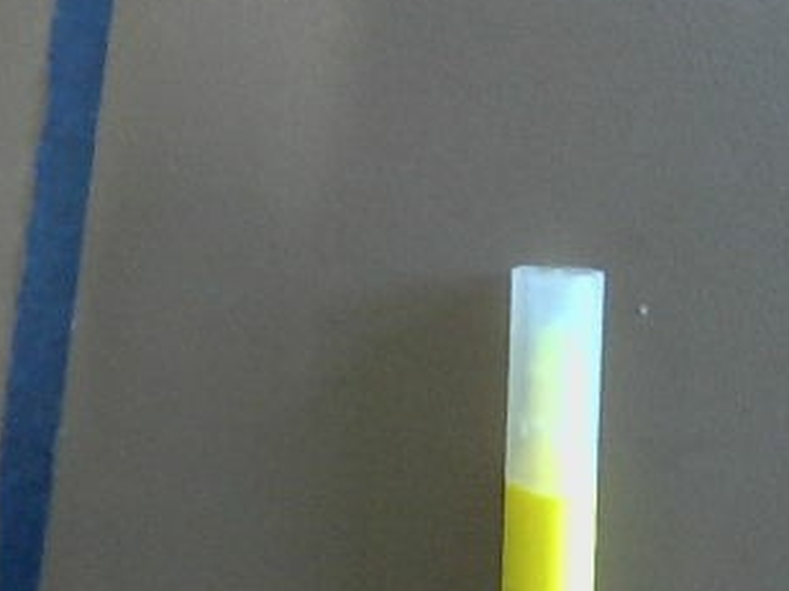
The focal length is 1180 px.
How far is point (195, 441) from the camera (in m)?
0.206
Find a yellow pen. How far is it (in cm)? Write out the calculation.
Location: (546, 528)
Endpoints: (506, 512), (596, 515)
Size in pixels = √((596 − 506)² + (515 − 512)²) = 90 px
True size ≈ 1.5 cm
Depth = focal length × true size ÷ size in pixels = 1180 × 1.5 ÷ 90 = 19.7 cm
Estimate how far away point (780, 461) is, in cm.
20.7
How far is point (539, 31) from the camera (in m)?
0.206
